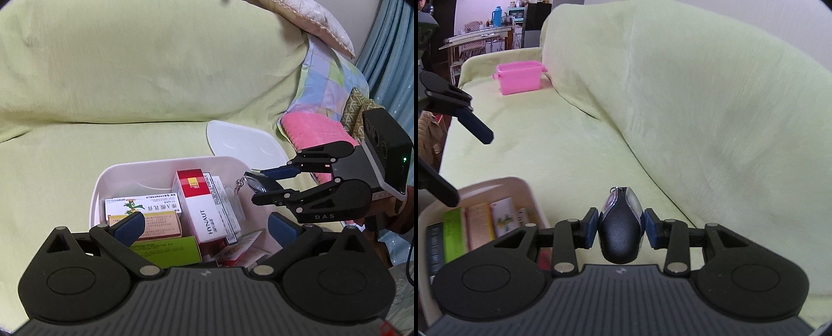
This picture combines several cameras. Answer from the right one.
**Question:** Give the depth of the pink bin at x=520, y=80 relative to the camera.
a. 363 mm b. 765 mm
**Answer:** b. 765 mm

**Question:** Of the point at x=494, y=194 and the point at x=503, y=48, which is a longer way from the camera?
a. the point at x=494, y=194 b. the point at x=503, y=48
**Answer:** b. the point at x=503, y=48

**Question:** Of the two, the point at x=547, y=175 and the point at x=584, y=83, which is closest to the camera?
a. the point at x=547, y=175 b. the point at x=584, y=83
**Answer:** a. the point at x=547, y=175

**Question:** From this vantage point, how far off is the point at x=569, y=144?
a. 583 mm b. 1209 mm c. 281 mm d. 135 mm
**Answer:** a. 583 mm

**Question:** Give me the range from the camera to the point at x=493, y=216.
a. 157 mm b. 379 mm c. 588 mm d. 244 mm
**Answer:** d. 244 mm

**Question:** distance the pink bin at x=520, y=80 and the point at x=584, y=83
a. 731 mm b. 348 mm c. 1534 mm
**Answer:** b. 348 mm

